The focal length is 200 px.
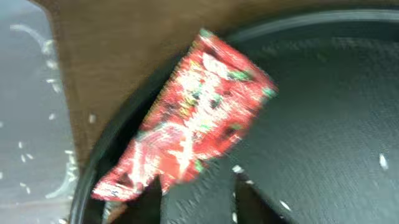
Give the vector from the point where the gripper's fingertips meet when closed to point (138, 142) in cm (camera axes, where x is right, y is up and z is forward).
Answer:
(-4.0, 1.3, 4.1)

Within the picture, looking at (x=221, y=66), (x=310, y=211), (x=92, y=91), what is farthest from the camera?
(x=92, y=91)

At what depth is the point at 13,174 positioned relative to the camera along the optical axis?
0.598 feet

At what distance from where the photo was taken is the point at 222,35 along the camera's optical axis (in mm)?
128

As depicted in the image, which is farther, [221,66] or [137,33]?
[137,33]

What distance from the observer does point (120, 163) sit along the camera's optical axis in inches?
5.85

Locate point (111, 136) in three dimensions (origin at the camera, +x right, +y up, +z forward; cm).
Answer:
(-6.3, -1.7, 14.5)

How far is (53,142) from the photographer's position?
0.17 m

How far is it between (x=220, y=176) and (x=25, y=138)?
17.4cm

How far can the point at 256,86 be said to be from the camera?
0.12 meters

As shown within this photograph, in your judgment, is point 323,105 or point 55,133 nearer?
point 323,105

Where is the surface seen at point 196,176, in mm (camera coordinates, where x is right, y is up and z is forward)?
(-3, -49, 155)

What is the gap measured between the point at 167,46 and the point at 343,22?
0.381 feet

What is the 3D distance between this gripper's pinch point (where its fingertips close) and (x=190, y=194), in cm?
6.9

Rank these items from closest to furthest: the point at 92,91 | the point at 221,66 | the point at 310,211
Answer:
the point at 221,66
the point at 310,211
the point at 92,91

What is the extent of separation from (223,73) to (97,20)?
0.12 m

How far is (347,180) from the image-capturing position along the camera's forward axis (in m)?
0.14

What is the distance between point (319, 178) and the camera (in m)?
0.14

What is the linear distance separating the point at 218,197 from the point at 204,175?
0.064 ft

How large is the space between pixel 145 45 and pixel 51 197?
156 millimetres

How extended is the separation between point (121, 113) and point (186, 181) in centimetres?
7.1

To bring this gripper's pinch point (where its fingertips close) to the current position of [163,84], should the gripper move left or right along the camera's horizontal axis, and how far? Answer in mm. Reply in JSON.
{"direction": "left", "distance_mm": 24}

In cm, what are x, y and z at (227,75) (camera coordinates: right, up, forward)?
(1.7, 2.2, 12.3)

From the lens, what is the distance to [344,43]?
13.1 centimetres

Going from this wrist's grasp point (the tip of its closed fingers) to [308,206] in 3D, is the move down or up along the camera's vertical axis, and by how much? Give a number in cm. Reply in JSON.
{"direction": "down", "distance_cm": 3.4}

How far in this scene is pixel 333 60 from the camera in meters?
0.13

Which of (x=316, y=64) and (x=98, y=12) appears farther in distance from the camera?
(x=98, y=12)
